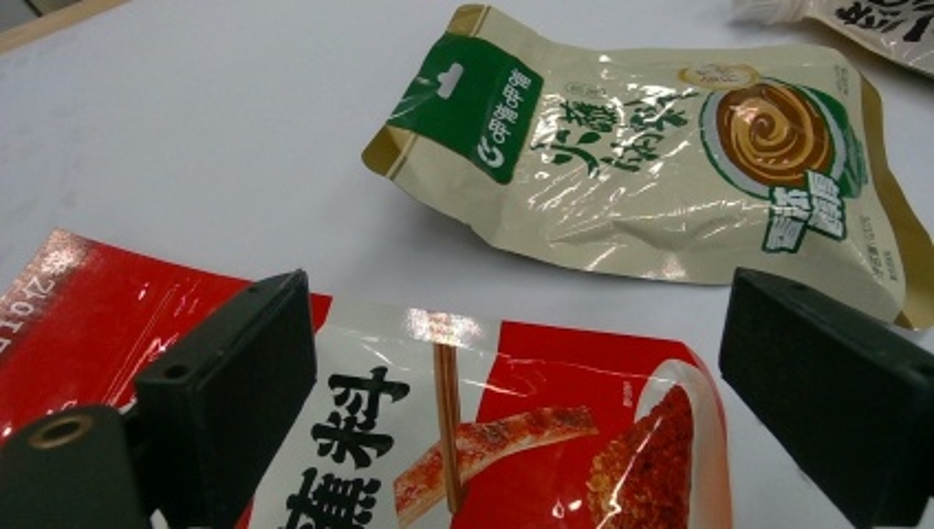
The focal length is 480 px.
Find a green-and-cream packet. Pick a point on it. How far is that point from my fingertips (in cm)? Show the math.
Where the fingertips would meet: pixel (510, 292), depth ≈ 11.2 cm
Green-and-cream packet: pixel (650, 166), depth ≈ 16.5 cm
Forward = object depth − fingertip depth = 16.5 − 11.2 = 5.3 cm
Right of the fingertips ≈ 5.4 cm
Down from the fingertips ≈ -4.0 cm
Straight-line distance = √(forward² + right² + down²) = √(5.3² + 5.4² + (-4.0)²) = 8.6 cm
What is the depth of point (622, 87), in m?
0.20
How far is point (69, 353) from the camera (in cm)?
14.7
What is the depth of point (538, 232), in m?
0.16
